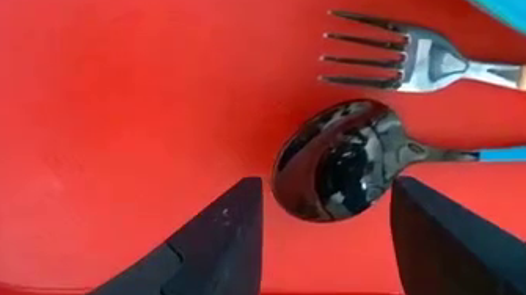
**left or right: which way does the spoon at pixel (352, 159) go to reach the fork at pixel (506, 82)? Return JSON.**
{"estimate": "right"}

**If the robot picked up the fork at pixel (506, 82) and carried it over to the spoon at pixel (352, 159), would it move up or down in the image? Return JSON.**
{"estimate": "down"}

